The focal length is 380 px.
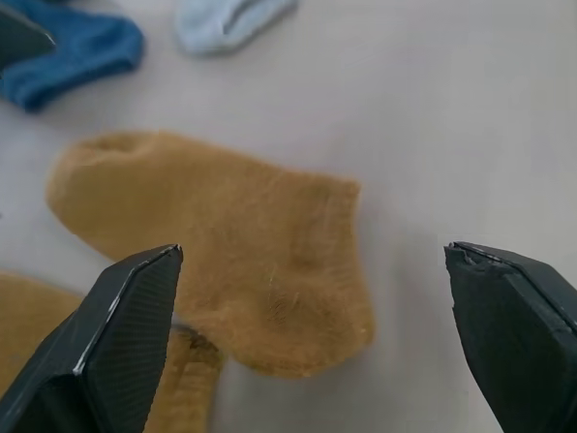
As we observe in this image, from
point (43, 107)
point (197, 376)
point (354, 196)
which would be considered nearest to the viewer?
point (197, 376)

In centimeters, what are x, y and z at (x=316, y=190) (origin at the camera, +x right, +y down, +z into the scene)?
(1.0, -1.0, 14.7)

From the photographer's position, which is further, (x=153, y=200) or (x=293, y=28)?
(x=293, y=28)

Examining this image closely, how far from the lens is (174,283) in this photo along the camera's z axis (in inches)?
3.79

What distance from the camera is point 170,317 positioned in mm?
91

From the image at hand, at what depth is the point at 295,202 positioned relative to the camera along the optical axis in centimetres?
14.5

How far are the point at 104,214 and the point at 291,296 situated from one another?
0.284 ft

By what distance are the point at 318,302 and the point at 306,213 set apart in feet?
0.121

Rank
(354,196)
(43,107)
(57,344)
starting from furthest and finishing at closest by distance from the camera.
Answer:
1. (43,107)
2. (354,196)
3. (57,344)

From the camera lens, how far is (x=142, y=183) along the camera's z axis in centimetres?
15.3

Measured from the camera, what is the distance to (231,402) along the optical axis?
0.116 m

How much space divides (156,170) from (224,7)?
132mm

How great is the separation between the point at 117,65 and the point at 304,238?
0.187 metres

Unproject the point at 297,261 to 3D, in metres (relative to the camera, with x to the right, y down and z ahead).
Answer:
(0.003, 0.015, 0.129)

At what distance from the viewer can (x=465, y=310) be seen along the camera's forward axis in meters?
0.090

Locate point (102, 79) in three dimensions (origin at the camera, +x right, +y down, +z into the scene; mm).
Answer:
(-119, -87, 240)

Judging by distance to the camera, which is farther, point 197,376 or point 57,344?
point 197,376

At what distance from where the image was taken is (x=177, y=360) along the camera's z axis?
0.113 m

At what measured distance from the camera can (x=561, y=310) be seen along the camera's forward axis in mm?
64

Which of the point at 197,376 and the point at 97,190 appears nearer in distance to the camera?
the point at 197,376

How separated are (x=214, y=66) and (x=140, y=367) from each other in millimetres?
207

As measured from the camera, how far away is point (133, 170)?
153 millimetres

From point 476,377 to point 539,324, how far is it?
2.7 centimetres
